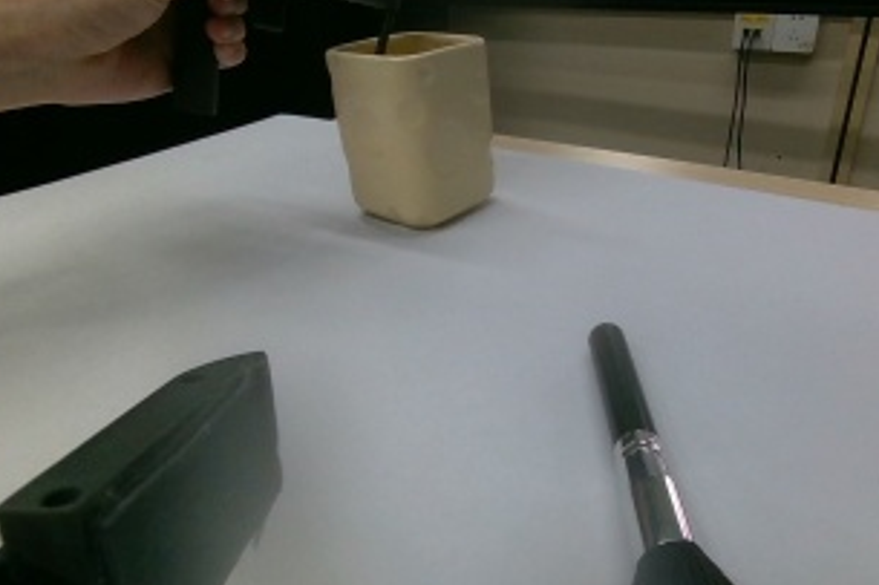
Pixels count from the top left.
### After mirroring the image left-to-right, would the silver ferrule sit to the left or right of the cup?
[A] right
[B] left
[B] left

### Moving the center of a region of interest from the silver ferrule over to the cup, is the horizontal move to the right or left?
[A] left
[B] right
[A] left

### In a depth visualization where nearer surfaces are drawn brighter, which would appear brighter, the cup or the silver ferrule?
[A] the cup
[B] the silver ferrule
[B] the silver ferrule

